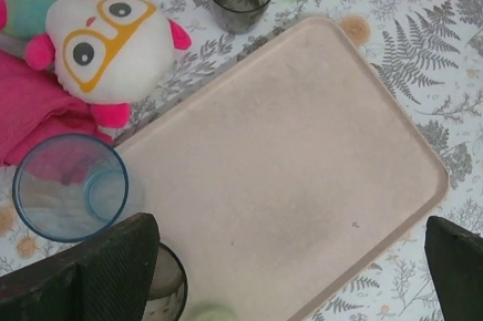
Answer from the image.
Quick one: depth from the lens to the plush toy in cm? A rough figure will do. 40 centimeters
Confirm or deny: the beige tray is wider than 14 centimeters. Yes
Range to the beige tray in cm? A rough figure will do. 49 centimeters
